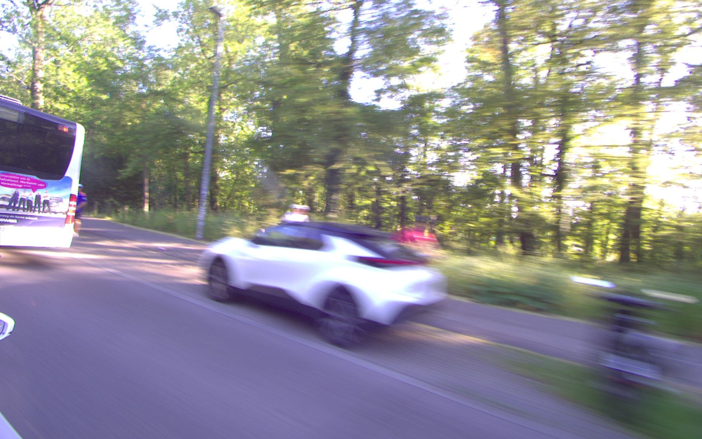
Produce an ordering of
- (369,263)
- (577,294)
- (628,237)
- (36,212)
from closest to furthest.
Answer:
(369,263), (36,212), (577,294), (628,237)

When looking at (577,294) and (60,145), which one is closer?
(60,145)

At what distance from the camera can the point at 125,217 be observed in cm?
1883

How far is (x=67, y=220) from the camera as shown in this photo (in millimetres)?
6636

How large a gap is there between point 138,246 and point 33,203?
19.4ft

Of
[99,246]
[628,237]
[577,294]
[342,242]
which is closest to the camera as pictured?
[342,242]

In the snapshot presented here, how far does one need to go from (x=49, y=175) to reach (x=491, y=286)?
918 centimetres

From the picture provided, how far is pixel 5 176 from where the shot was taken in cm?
588

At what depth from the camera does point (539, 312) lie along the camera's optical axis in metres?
7.98

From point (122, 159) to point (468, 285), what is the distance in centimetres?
2294

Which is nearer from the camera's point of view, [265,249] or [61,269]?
[265,249]

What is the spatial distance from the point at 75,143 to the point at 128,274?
8.74 ft

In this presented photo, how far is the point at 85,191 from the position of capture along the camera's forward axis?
6861mm

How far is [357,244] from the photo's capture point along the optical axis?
496cm

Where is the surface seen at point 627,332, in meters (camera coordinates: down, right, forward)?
(0.97, 2.69, 3.52)

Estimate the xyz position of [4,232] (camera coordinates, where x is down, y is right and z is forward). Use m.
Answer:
(0.05, -5.75, 5.96)

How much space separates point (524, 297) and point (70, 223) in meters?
9.39

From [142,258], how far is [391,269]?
27.0ft

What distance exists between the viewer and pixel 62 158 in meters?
6.51

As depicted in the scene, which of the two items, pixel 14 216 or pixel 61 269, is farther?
pixel 61 269

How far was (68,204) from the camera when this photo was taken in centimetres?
668

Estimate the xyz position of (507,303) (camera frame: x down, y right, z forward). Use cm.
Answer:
(164, 358, 833)

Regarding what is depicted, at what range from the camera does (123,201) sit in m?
23.0
